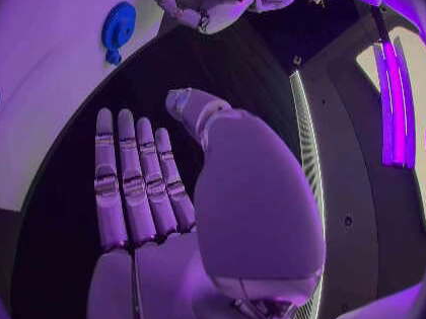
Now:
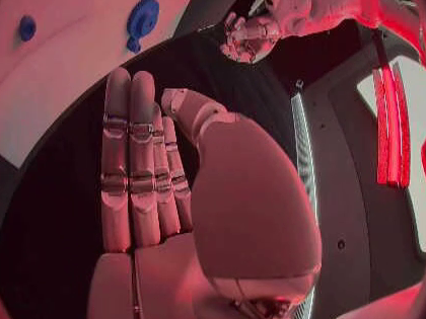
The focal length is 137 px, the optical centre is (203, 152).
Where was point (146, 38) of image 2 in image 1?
[126, 46]
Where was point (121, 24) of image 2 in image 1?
[95, 41]
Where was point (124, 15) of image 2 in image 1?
[96, 31]
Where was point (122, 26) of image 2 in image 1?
[96, 42]
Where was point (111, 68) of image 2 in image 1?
[94, 86]
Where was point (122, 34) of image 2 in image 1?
[98, 50]
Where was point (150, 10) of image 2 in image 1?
[125, 17]
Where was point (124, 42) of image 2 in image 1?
[102, 56]
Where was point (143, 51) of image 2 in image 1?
[125, 59]
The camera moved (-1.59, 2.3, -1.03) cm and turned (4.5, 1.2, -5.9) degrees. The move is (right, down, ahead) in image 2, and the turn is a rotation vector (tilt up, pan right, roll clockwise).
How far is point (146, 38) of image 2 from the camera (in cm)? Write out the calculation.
Same point in image 1: (126, 46)
Lens distortion: too large to triangulate
Depth: about 21.9 cm
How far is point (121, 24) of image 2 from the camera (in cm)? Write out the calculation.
Same point in image 1: (95, 41)
Lens distortion: too large to triangulate
Depth: about 13.7 cm
